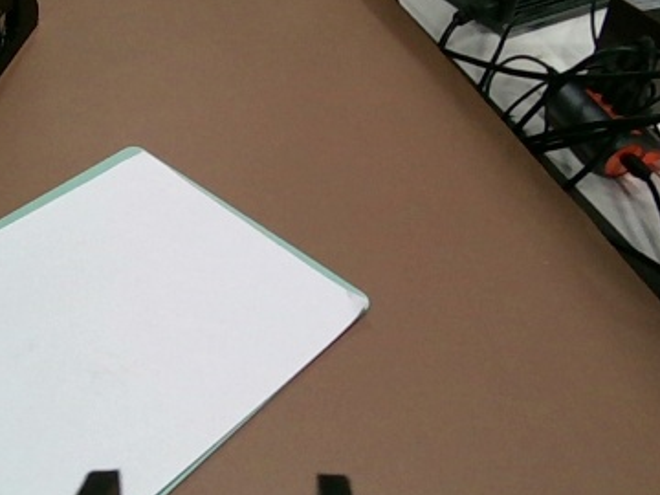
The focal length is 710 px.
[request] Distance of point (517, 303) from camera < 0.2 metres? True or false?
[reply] False
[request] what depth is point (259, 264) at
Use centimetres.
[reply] 44.1 centimetres
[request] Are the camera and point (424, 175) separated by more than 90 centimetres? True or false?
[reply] False
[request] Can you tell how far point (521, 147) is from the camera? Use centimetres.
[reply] 55.6 centimetres
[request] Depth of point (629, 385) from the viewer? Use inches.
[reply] 15.9 inches
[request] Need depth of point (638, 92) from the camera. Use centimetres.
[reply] 52.2 centimetres
